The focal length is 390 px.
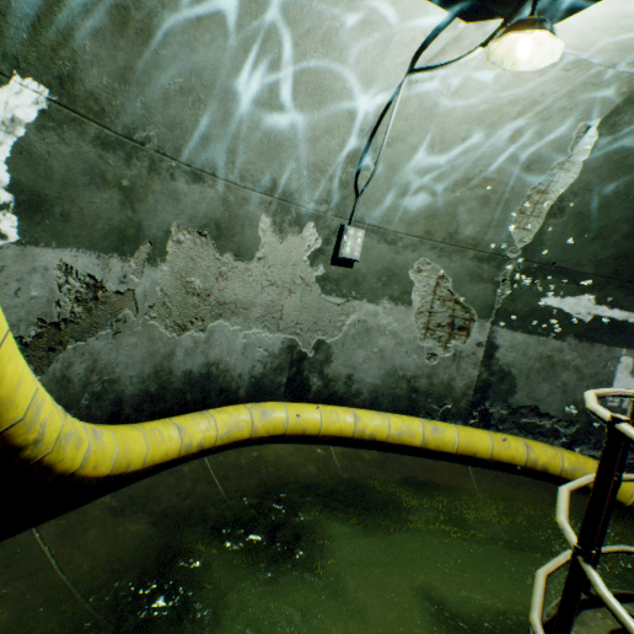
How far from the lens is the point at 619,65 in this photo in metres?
3.32

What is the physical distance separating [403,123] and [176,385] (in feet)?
12.1

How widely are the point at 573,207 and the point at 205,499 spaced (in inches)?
213

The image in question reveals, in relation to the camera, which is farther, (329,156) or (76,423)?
(329,156)

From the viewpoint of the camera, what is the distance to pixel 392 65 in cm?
360

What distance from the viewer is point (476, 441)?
17.4ft

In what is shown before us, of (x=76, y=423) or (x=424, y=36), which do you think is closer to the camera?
(x=76, y=423)

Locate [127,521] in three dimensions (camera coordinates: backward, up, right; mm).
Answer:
(-3181, -1642, -1532)

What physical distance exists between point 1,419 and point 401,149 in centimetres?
429

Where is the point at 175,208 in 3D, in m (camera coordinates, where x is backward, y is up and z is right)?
(-3.54, 1.00, -1.30)

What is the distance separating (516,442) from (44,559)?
5265mm

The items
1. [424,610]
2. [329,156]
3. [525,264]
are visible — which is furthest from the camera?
[525,264]

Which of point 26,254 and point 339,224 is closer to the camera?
point 26,254

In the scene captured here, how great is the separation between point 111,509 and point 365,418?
9.82 ft

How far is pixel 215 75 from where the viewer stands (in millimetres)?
3102

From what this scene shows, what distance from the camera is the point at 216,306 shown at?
4.24 m

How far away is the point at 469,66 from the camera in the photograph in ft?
12.0

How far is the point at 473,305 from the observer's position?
5.49 m

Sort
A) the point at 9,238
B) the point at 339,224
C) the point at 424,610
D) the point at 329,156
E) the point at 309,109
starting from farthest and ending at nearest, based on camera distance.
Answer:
the point at 339,224 → the point at 329,156 → the point at 309,109 → the point at 424,610 → the point at 9,238

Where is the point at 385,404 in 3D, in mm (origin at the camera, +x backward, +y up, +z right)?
(-5566, -1223, 949)

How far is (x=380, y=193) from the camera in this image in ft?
15.6

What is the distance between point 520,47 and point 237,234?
2.85 meters

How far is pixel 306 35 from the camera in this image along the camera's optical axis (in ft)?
10.3
